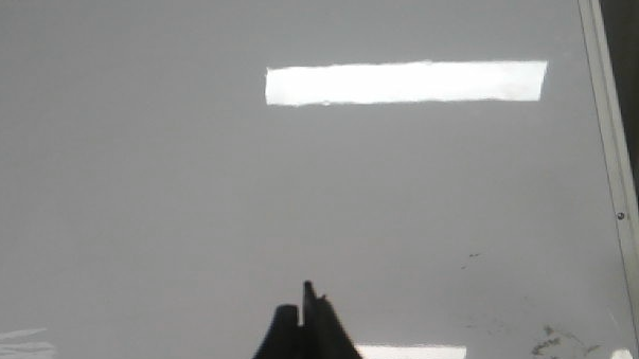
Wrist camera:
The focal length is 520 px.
<question>Which direction and how far sideways to align the fingertips with the strip @ (602, 117)? Tell me briefly.</question>
<answer>Roughly 0.259 m right for the strip @ (602, 117).</answer>
